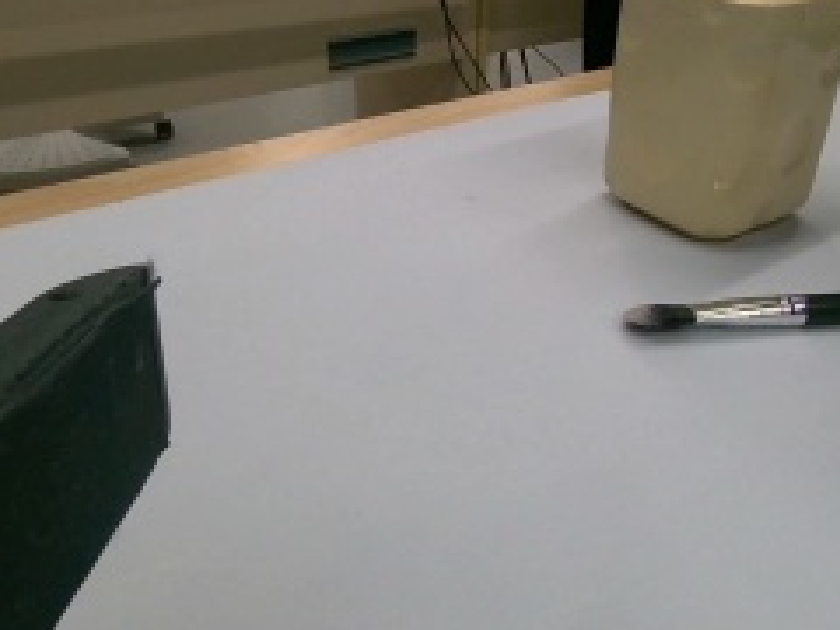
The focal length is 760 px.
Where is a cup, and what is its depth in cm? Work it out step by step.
Position in the image: (729, 96)
Opposite edges: (612, 87), (827, 118)
Size in pixels = √((827 − 612)² + (118 − 87)²) = 217 px
True size ≈ 9.7 cm
Distance = focal length × true size ÷ size in pixels = 760 × 9.7 ÷ 217 = 34.0 cm
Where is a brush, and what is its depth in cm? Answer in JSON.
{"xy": [775, 309], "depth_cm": 29.2}
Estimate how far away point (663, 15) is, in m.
0.33
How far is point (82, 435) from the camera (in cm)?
7.3
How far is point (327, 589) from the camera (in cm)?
19.0
